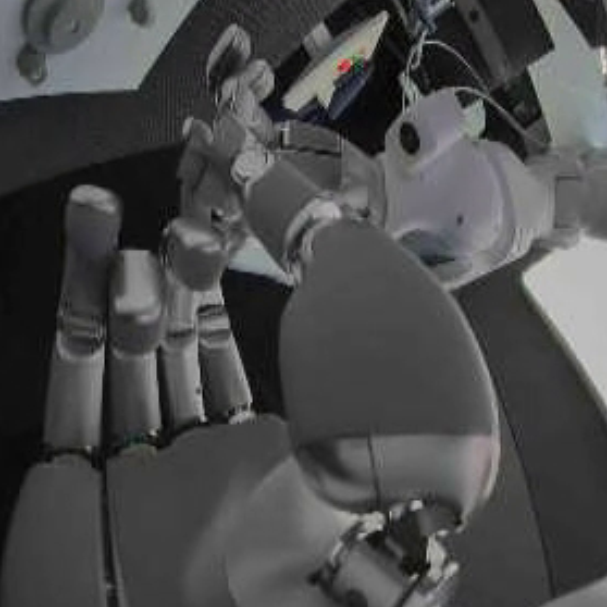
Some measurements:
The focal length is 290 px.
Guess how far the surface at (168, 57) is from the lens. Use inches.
I'd say 10.3 in.
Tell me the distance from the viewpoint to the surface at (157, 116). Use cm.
35.9 cm, roughly.
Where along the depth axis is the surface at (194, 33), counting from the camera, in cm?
Somewhere near 26.1 cm.
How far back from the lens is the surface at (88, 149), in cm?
Estimated at 27.9 cm.
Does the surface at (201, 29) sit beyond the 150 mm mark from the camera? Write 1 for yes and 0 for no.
1
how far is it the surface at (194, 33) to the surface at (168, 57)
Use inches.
I get 1.5 in.
